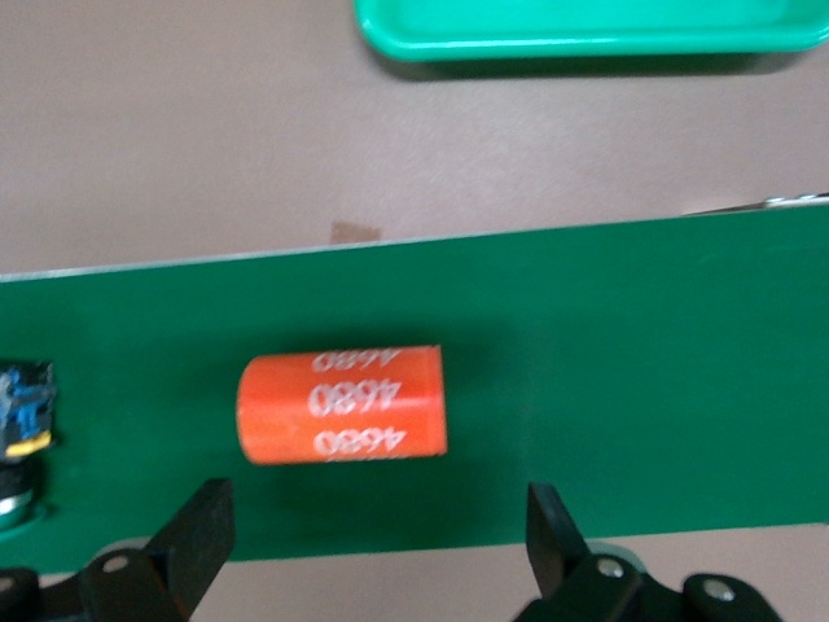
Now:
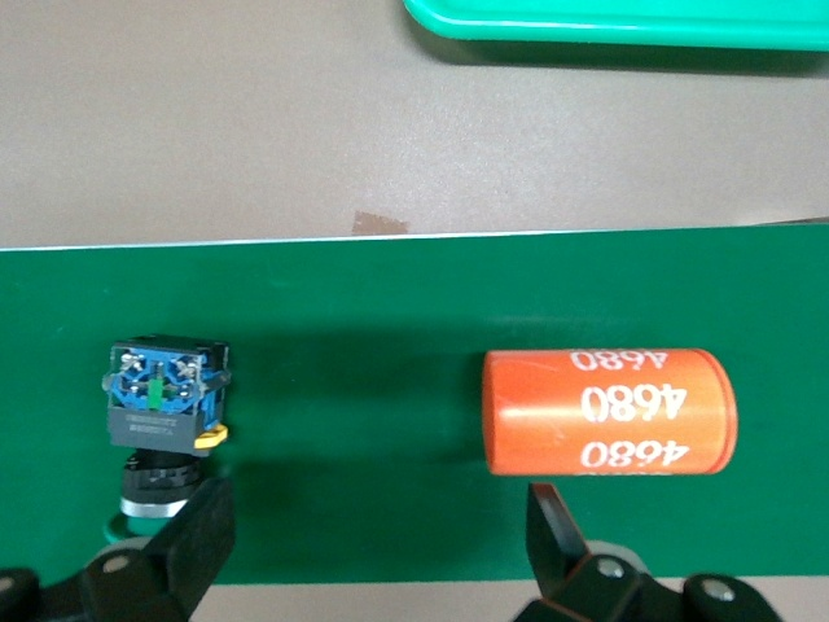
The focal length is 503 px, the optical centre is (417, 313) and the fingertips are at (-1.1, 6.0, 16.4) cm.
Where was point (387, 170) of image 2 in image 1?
[359, 182]
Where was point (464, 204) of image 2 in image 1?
[431, 209]
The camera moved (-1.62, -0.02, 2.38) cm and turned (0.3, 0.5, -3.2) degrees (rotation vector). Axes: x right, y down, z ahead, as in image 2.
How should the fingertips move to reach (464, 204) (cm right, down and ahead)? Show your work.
Same point in image 1: (431, 209)
Lens distortion: small
With the camera's turn undone = (431, 209) rotated by (-0.3, -0.5, 3.2) degrees = (432, 213)
Shift in x = 432 − 464 = -32 px
Pixels from centre = 432 − 417 = 15 px
Depth = (focal length × move right − pixels from centre × move ahead) / shift = (503 × (-1.62) − 15 × 2.38) / (-32) = (-814.86 − 35.7) / (-32) = -850.56 / (-32) = 26.6 cm
Right of the camera = (x − centre x) × depth / focal length = (464 − 417) × 26.6 / 503 = 2.5 cm
Down from the camera = (y − centre y) × depth / focal length = (204 − 313) × 26.6 / 503 = -5.8 cm
From the fingertips = (right, down, depth) − fingertips = (2.5, -5.8, 26.6) − (-1.1, 6.0, 16.4) = (3.6, -11.8, 10.2) cm
Between the fingers? no
